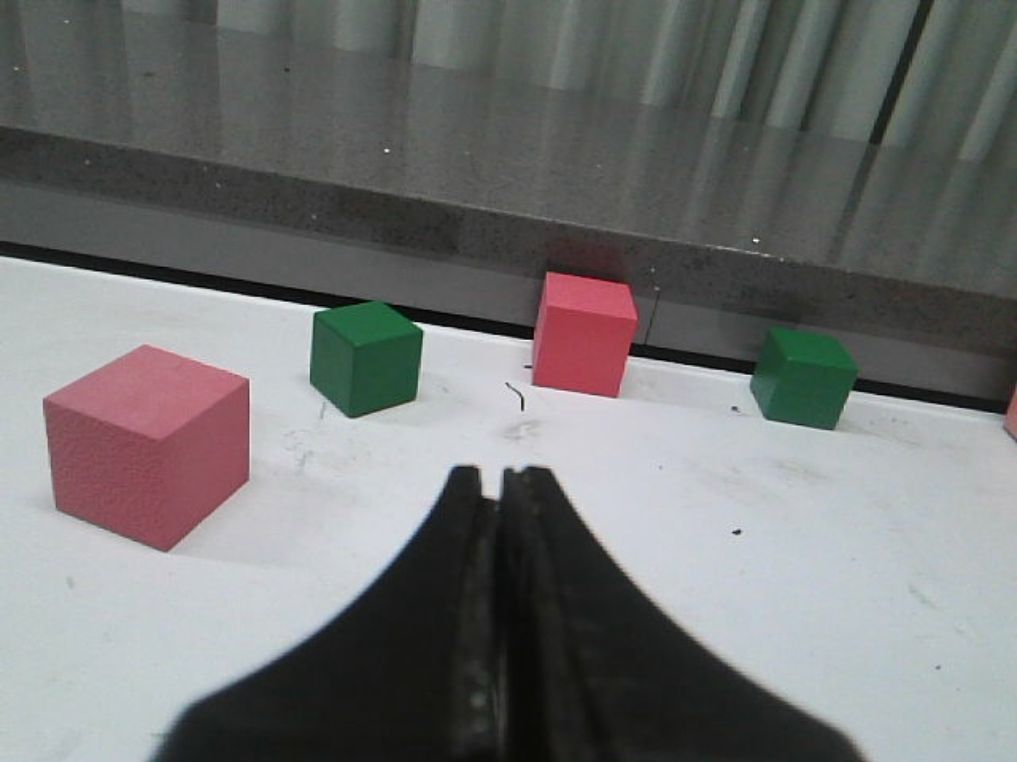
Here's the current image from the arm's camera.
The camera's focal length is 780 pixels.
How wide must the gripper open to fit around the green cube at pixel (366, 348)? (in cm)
6.4cm.
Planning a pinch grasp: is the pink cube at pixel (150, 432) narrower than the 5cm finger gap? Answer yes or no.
No.
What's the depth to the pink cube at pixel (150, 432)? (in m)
0.318m.
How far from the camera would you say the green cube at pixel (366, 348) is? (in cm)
43.8cm.
